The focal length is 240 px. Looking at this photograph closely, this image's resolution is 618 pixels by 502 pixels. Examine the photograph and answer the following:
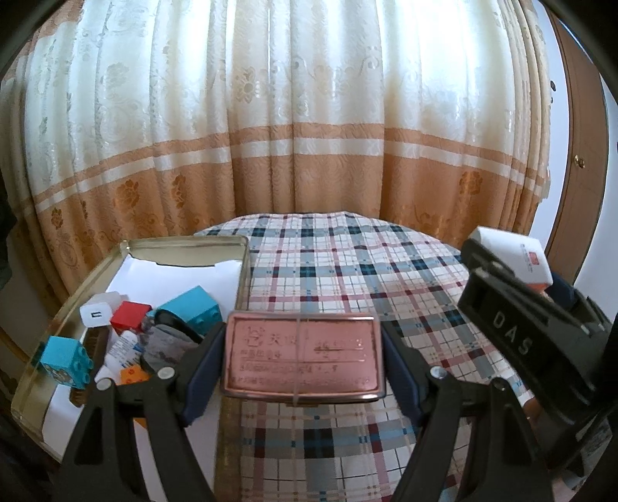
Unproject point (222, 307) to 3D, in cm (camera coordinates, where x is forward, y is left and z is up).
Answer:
(23.8, 8.4, -4.6)

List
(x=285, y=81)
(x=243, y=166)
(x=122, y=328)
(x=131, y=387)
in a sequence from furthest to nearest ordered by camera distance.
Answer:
(x=243, y=166), (x=285, y=81), (x=122, y=328), (x=131, y=387)

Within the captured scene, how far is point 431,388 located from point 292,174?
0.466m

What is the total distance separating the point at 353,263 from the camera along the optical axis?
32.3cm

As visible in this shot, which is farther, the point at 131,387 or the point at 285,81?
the point at 285,81

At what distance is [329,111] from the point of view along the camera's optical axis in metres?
0.393

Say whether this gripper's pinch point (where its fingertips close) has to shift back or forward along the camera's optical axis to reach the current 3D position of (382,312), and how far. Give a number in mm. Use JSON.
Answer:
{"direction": "forward", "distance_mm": 113}

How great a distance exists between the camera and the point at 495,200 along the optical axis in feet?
1.552

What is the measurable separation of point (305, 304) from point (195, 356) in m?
0.182

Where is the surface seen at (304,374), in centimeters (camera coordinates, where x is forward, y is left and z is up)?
(9.0, -0.1, -4.5)

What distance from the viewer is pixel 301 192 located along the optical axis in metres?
0.475

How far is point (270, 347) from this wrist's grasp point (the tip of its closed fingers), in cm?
3.6

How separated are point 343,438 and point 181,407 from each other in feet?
0.420

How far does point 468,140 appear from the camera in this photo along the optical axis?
0.469 meters

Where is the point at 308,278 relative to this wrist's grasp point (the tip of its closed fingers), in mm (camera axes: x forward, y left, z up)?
(167, -8, 17)

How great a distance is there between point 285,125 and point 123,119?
429mm

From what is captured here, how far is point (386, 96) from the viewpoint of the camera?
40.3 cm

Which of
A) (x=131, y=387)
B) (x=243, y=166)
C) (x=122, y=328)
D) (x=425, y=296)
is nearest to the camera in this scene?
(x=131, y=387)

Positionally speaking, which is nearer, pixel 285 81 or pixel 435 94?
pixel 285 81

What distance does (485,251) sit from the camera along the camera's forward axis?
106mm

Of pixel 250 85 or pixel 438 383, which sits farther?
pixel 250 85

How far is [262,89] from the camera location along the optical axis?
14.58 inches

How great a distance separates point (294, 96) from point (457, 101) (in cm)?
41.1

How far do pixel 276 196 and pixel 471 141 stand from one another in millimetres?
571

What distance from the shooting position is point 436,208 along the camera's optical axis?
55.9cm

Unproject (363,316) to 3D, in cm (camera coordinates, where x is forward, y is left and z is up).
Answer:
(10.5, -2.8, -2.4)

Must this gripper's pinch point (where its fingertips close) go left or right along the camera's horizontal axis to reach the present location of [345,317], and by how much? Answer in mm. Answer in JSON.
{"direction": "right", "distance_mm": 20}
